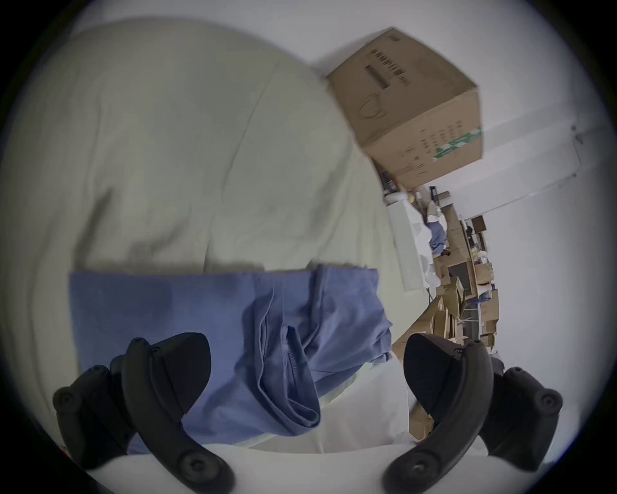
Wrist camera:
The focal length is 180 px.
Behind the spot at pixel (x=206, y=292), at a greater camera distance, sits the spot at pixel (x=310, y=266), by 4.2 inches.
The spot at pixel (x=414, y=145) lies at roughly 21.5 inches from the camera.
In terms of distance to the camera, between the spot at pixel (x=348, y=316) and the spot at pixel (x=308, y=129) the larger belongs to the spot at pixel (x=308, y=129).
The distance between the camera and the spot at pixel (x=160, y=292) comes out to 4.8 inches.
